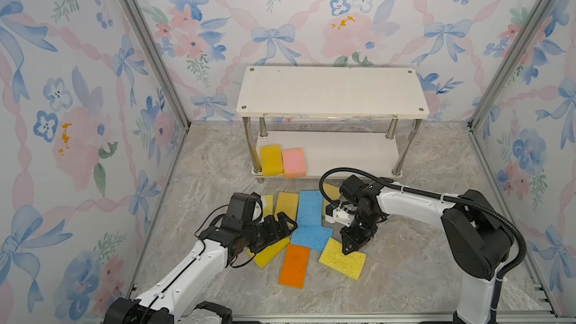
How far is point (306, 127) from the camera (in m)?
1.219
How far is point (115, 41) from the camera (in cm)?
86.6
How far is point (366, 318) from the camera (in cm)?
79.6
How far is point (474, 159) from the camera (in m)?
1.122
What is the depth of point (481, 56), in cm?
103.9
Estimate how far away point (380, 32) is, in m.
0.978
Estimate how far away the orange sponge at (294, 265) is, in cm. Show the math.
Edges: (290, 285), (299, 245)
True size ≈ 11.4 cm
Apparent size = √((299 − 290)² + (285 − 245)²) = 41 px
Focal length ≈ 300 px
Distance from the camera = focal length × true size / apparent size = 300 × 11.4 / 41 = 83.4 cm
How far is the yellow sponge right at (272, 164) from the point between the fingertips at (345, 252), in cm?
35.7
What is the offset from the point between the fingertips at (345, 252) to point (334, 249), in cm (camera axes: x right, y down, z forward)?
-3.2, -0.9, -0.6
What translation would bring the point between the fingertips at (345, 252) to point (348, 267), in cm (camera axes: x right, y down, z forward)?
0.4, 3.3, -2.8
